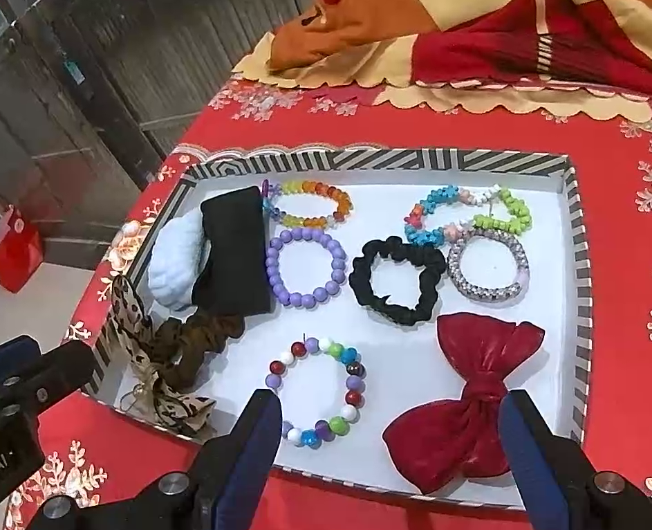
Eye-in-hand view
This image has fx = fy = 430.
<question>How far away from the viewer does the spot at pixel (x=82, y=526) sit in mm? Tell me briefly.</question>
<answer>67 millimetres from the camera.</answer>
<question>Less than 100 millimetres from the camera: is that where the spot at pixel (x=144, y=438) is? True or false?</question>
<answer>False</answer>
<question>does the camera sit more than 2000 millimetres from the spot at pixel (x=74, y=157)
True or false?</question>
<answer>False</answer>
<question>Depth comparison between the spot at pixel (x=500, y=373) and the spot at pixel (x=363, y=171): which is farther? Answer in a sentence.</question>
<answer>The spot at pixel (x=363, y=171) is the more distant one.</answer>
